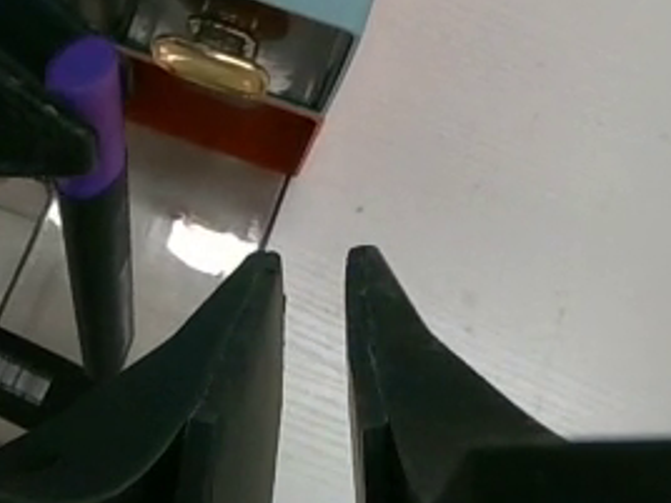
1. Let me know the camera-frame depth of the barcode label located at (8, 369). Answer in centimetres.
32.8 centimetres, roughly.
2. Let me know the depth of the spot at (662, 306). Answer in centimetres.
44.6 centimetres, roughly.
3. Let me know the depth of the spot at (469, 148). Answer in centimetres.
44.8 centimetres, roughly.
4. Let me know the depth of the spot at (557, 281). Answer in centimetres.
44.0 centimetres, roughly.
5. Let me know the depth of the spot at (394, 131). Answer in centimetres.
44.5 centimetres, roughly.
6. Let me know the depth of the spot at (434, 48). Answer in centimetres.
45.9 centimetres, roughly.
